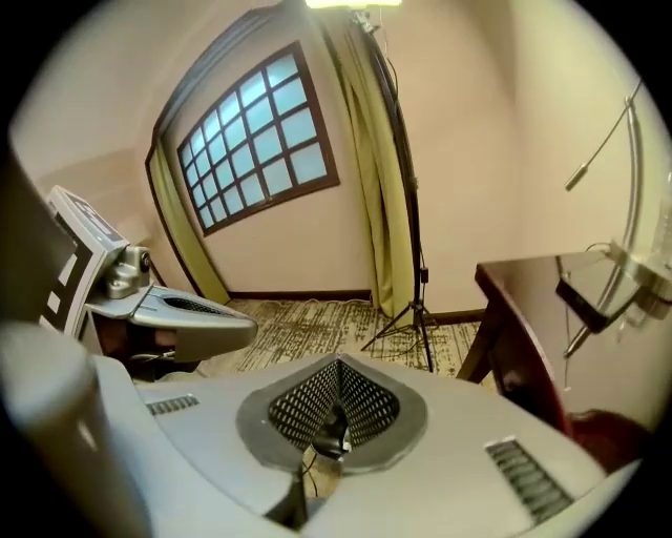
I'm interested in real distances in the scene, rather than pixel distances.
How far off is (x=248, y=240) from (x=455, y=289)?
169.8 cm

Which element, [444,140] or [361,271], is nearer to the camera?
[444,140]

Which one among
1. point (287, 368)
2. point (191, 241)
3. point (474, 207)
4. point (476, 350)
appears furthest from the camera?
point (191, 241)

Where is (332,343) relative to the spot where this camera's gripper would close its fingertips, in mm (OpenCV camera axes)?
(-29, 427, 900)

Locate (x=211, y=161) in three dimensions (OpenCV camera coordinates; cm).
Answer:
(-120.7, -105.6, 109.2)

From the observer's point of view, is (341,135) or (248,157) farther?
(248,157)

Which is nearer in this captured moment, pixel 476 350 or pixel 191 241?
pixel 476 350

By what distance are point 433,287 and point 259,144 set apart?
1561mm

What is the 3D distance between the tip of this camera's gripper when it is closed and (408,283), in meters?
0.755

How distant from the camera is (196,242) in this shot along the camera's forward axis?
5.221ft

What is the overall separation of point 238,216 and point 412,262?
147.0 cm

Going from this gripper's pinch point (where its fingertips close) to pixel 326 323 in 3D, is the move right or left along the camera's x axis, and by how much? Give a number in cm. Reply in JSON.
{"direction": "left", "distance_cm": 8.3}

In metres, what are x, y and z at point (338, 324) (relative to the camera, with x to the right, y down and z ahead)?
(0.007, 0.395, 1.152)

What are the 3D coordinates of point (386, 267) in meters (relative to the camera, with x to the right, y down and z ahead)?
(0.292, -0.024, 0.914)

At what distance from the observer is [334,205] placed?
101.2 centimetres

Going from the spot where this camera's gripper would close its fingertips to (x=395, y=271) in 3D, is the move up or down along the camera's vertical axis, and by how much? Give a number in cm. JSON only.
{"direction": "up", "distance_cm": 5.2}

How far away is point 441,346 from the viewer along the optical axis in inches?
30.13

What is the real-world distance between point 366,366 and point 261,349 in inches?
50.24

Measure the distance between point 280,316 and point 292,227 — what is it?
2.644 feet

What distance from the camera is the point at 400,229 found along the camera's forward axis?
2.212ft

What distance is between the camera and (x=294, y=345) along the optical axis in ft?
3.479

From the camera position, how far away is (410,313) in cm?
84.6

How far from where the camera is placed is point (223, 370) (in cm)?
93.9

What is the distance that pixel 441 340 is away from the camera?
793 mm

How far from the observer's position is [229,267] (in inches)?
66.20

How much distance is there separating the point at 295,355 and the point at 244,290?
49.29 inches

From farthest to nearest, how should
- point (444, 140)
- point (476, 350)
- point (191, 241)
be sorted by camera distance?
point (191, 241), point (444, 140), point (476, 350)
